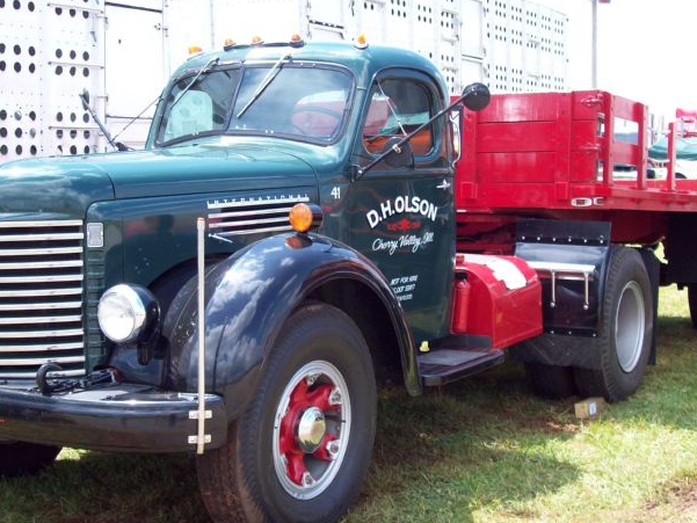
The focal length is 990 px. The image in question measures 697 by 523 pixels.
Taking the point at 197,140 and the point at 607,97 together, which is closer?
the point at 197,140

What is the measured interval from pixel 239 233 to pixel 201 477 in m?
1.11

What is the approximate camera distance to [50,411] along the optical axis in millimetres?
3407

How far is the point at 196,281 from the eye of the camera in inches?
152

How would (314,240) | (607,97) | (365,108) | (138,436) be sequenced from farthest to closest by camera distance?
(607,97) > (365,108) > (314,240) > (138,436)

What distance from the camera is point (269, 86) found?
504cm

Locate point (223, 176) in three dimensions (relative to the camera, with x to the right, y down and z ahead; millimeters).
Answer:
(-536, -362, 4237)

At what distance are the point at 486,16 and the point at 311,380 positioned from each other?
25.1ft

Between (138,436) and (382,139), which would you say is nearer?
(138,436)

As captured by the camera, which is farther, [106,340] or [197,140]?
[197,140]

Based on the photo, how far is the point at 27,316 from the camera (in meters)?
3.76

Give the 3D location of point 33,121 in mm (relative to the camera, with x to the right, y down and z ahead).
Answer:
(-2191, -976, 6821)

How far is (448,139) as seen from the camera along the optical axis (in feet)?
18.1

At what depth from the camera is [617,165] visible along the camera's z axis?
6968 millimetres

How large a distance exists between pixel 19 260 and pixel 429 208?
2.34 m

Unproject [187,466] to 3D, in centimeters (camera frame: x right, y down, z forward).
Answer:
(-81, 103, 495)

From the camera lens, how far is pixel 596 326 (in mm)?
6228

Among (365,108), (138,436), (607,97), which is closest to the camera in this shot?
(138,436)

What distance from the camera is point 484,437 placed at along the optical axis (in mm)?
5620

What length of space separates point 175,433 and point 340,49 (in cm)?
247

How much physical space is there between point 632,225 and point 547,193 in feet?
5.94

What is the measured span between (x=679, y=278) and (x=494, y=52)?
340 cm

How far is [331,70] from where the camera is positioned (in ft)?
16.5
